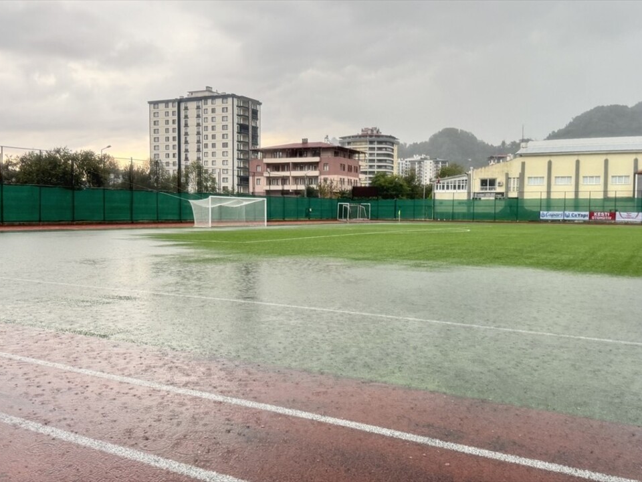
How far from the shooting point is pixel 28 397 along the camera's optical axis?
3758 millimetres

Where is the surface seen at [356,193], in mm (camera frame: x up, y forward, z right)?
(6133, 69619, 4625)

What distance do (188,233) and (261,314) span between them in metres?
21.1

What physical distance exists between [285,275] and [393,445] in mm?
7598

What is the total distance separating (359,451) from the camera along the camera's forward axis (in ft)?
9.53

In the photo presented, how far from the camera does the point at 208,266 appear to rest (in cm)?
1206

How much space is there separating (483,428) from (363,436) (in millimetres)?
738

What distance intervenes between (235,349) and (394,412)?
6.45 feet

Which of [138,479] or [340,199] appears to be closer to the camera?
[138,479]

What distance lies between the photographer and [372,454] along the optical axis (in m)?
2.87

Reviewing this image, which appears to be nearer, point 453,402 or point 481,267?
point 453,402

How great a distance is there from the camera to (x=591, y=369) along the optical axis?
14.3 feet

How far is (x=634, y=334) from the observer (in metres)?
5.58

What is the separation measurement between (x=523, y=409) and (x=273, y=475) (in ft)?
5.79

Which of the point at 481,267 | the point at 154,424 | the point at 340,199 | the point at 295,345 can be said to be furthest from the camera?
the point at 340,199

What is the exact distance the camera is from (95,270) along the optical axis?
440 inches

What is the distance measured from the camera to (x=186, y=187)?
156 ft

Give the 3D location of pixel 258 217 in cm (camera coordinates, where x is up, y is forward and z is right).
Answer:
(188, 4340, -494)

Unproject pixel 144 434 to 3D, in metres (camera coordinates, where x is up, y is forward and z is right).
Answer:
(-1.10, 3.13, -1.00)

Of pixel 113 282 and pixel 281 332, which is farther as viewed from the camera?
pixel 113 282

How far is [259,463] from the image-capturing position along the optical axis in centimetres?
277

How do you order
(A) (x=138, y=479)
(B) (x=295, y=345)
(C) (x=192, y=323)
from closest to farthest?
1. (A) (x=138, y=479)
2. (B) (x=295, y=345)
3. (C) (x=192, y=323)

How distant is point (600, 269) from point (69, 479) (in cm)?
1158
